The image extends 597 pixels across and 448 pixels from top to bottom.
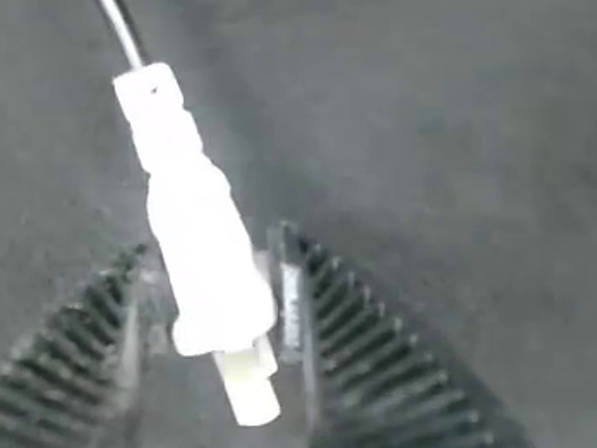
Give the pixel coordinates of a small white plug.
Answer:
[186, 181]

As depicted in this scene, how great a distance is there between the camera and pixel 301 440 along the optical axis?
0.188 meters

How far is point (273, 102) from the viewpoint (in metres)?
0.143

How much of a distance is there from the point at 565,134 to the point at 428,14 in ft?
0.122

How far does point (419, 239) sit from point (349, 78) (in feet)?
0.128

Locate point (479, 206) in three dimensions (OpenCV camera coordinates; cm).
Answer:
(3.6, -0.4, 15.7)

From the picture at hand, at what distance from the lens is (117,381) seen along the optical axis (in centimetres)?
9.6

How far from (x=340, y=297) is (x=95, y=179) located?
0.061 metres

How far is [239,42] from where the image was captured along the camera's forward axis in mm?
136

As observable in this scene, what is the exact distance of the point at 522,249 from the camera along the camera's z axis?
164 millimetres

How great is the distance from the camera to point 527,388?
0.184 m

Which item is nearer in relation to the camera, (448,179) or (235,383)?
(235,383)

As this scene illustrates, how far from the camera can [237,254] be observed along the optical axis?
11.6 centimetres

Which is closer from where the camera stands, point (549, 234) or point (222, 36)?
point (222, 36)

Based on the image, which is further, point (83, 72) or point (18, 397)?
point (83, 72)

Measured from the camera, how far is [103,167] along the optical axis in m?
0.148

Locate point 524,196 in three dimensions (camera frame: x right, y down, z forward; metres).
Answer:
(0.045, -0.006, 0.157)
